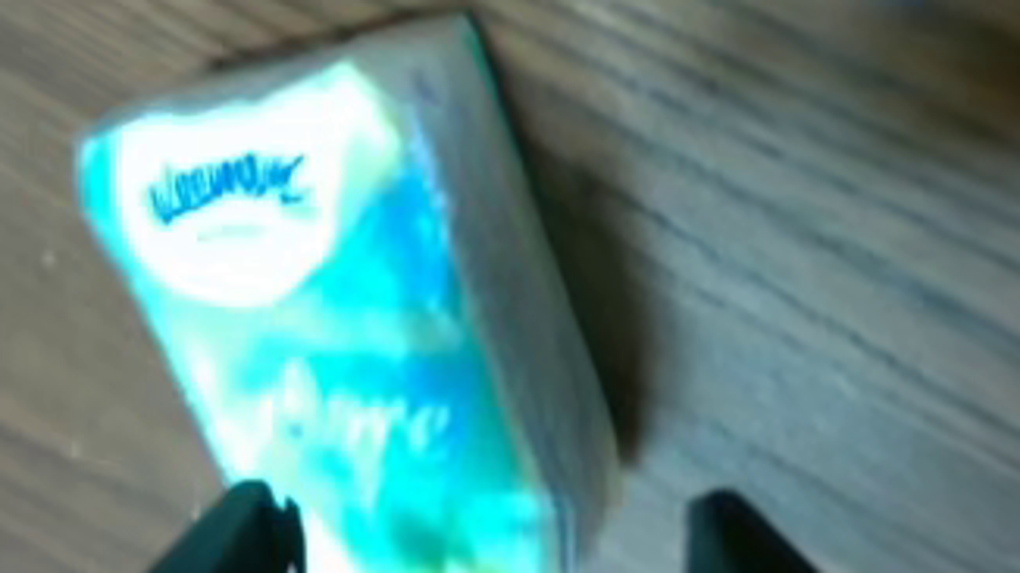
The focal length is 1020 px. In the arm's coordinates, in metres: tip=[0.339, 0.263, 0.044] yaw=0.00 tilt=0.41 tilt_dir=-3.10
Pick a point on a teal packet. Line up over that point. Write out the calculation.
Teal packet: pixel (305, 195)
Spot straight below the gripper: (663, 280)
Gap right in the image ≈ -0.034 m
Gap up in the image ≈ 0.020 m
Image right, in the arm's axes = (cos(yaw), sin(yaw)) = (cos(0.00), sin(0.00)) = (1.000, 0.000)
Image up, in the arm's axes = (-sin(yaw), cos(yaw)) = (0.000, 1.000)
Move = gap right × image right + gap up × image up = -0.034 × (1.000, 0.000) + 0.020 × (0.000, 1.000) = (-0.034, 0.020) m
Goal = tip + move = (0.339, 0.263) + (-0.034, 0.020) = (0.305, 0.283) m
Length of the move = √((-0.034)² + 0.020²) = 0.039 m
Lined up already (within 0.02 m)? 0.039 ≥ 0.02, so no
